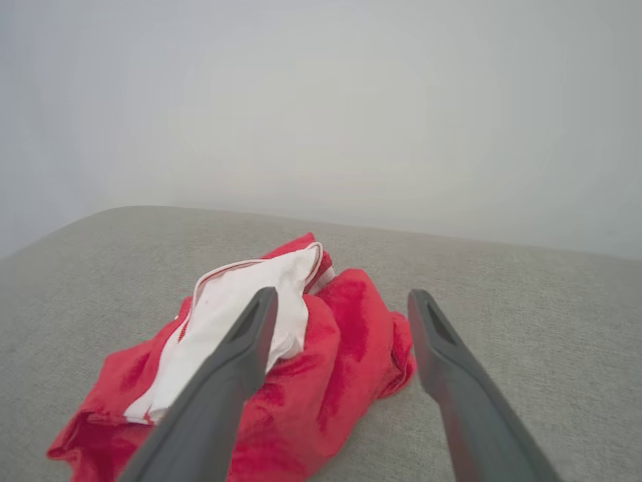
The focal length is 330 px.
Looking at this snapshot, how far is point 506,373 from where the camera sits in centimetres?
21.5

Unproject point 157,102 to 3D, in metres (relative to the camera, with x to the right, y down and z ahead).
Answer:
(-0.300, -0.254, 0.618)

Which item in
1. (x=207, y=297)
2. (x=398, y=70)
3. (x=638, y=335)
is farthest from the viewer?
(x=398, y=70)

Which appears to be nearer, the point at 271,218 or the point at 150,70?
the point at 271,218

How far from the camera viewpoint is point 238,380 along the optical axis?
80 millimetres

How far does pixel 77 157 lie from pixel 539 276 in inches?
37.14

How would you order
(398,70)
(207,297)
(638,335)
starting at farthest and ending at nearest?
(398,70) > (638,335) > (207,297)

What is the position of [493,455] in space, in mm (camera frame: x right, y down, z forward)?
(32, 40, 59)

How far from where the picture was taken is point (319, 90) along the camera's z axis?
1.631ft

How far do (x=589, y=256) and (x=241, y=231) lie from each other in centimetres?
40.8

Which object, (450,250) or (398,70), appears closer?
(450,250)

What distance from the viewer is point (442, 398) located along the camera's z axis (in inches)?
2.98

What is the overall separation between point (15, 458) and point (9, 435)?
2.3cm

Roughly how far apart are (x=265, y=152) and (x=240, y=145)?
4.9 cm

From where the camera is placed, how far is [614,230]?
1.452 ft

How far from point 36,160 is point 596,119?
1164 millimetres

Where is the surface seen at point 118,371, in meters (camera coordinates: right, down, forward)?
(-0.115, 0.074, 0.193)

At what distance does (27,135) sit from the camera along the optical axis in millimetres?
820

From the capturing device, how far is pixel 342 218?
1.947 ft

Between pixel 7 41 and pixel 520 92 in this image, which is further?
pixel 7 41

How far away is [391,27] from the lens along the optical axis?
1.389 ft

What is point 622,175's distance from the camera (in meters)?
0.407

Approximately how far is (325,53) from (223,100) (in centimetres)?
19.9
